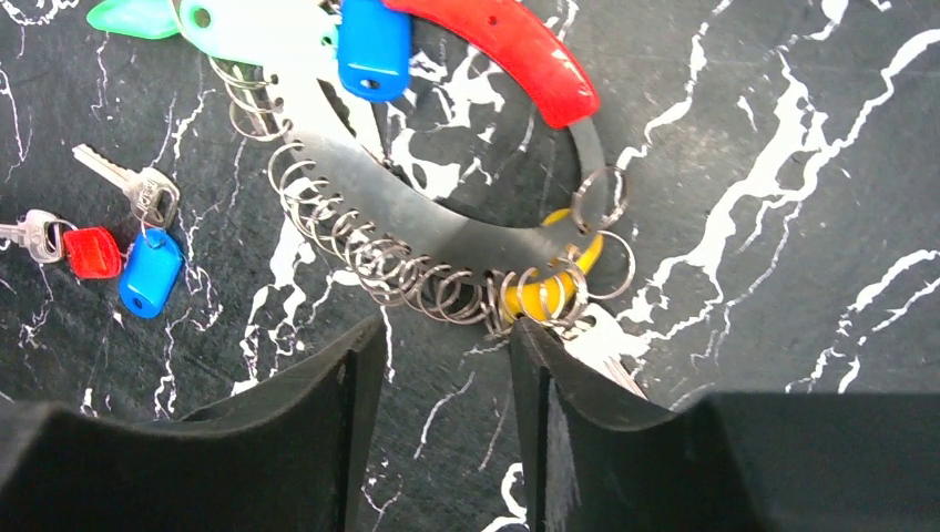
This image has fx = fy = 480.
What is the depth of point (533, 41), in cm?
14.3
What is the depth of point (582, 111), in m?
0.149
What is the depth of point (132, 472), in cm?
3.8
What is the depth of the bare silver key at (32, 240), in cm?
23.5
